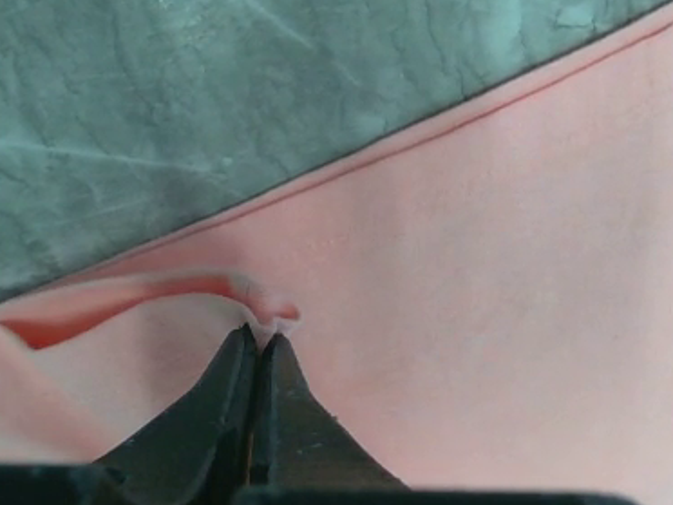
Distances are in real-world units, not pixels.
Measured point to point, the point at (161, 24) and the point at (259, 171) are 0.04 meters apart.
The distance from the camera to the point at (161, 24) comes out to 0.16 meters.
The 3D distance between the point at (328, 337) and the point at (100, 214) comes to 0.08 meters.
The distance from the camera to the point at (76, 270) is 0.18 meters.
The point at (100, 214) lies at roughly 0.18 meters from the camera.
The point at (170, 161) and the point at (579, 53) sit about 0.12 meters from each other.
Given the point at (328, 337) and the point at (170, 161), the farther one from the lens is the point at (328, 337).
